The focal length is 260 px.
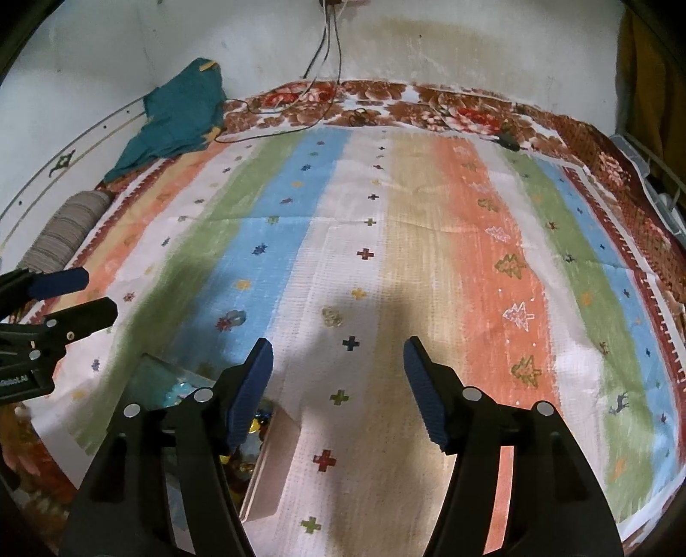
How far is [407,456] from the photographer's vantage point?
17.1cm

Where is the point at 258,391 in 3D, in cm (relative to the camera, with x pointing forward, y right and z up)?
(9.4, -3.3, -4.4)

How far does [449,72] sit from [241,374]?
1.035 m

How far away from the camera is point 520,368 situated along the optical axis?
0.212 m

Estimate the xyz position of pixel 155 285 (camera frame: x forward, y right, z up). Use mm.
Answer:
(310, -268, -8)

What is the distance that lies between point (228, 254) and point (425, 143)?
0.493 m

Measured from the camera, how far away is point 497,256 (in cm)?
30.4

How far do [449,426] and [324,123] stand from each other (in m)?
0.768

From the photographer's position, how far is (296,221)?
0.372 m

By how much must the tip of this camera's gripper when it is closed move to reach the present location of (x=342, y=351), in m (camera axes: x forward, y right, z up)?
(0.114, -0.001, -0.031)

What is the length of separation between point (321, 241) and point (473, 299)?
7.88 inches

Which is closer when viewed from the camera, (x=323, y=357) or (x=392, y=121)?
(x=323, y=357)

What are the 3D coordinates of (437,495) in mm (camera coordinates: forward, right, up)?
(143, 73, -167)

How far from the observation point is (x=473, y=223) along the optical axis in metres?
0.345

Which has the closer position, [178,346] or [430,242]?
[178,346]

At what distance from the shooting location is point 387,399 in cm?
20.7

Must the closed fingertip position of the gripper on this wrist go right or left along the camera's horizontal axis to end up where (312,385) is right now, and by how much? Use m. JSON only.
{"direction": "left", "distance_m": 0.028}

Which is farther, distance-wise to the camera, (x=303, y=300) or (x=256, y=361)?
(x=303, y=300)

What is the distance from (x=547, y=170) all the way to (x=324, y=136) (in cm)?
58.3

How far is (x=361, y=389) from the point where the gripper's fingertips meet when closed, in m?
0.106

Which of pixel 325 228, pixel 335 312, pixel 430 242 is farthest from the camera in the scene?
pixel 325 228

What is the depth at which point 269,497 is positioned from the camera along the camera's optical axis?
13.3 centimetres

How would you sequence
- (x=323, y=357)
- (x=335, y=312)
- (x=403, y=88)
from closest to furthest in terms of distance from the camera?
(x=323, y=357), (x=335, y=312), (x=403, y=88)

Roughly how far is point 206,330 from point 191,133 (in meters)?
0.759

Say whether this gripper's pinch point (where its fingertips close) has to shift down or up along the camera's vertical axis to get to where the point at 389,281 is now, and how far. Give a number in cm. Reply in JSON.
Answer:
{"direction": "up", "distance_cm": 3.5}

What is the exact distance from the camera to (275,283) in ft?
0.997

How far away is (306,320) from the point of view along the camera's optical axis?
0.881 feet
